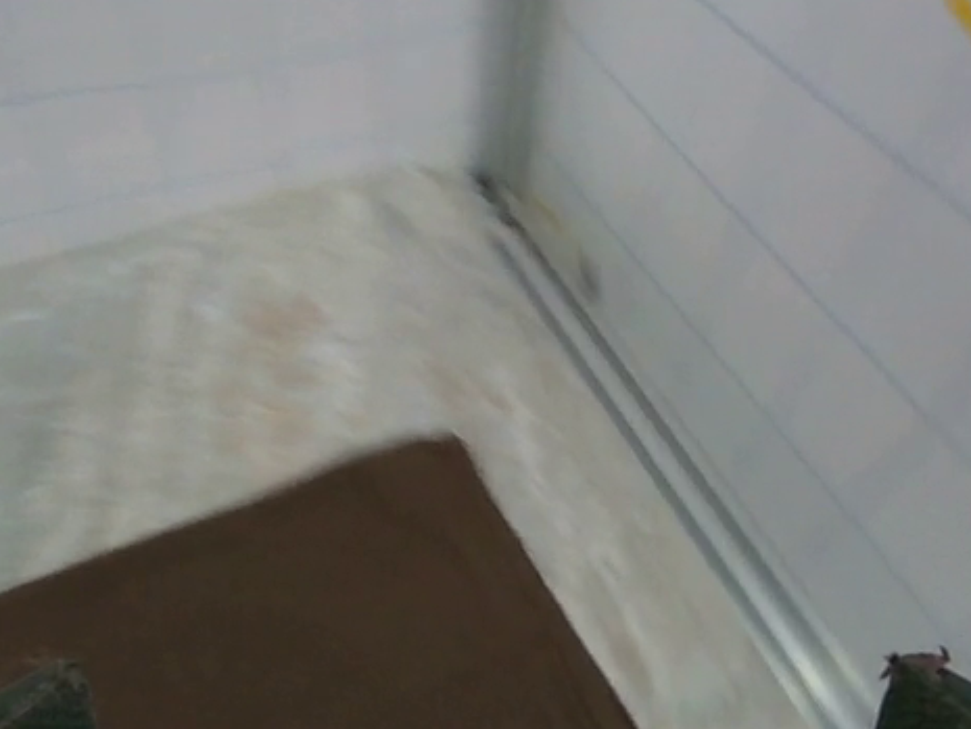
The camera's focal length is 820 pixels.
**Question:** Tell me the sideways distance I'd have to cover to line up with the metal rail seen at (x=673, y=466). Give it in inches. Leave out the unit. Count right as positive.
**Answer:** 4.8

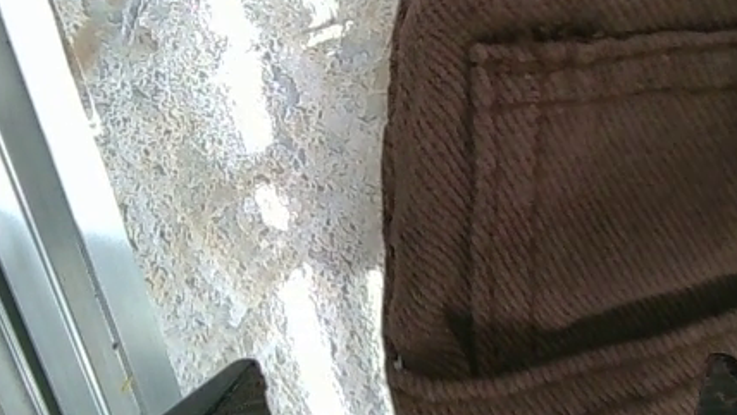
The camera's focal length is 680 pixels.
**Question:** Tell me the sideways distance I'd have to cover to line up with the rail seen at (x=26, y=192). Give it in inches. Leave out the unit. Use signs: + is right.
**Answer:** -3.1

